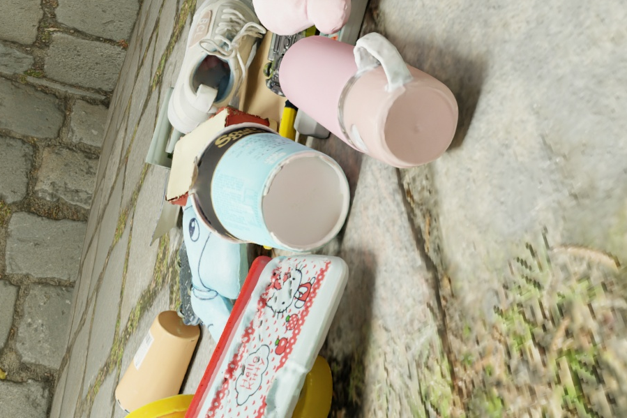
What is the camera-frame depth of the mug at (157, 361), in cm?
81.2
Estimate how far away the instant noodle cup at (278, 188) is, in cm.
53.3
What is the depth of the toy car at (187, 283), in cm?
81.2
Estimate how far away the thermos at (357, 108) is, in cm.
45.7
